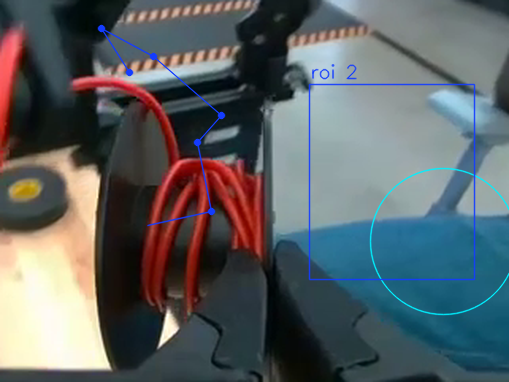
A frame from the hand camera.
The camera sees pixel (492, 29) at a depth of 3.0 meters.
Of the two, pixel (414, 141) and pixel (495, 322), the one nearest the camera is pixel (495, 322).
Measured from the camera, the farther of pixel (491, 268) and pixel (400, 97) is pixel (400, 97).
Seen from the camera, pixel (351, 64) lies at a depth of 2.5 meters.
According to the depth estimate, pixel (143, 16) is 2.6 meters from the camera.
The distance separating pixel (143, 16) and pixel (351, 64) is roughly 1.1 meters.
